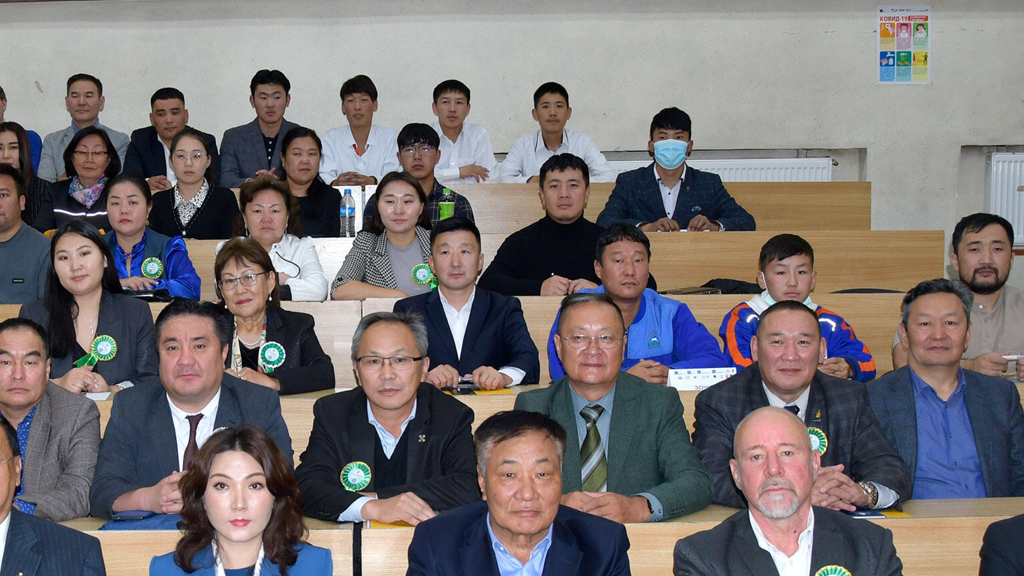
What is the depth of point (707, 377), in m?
3.564
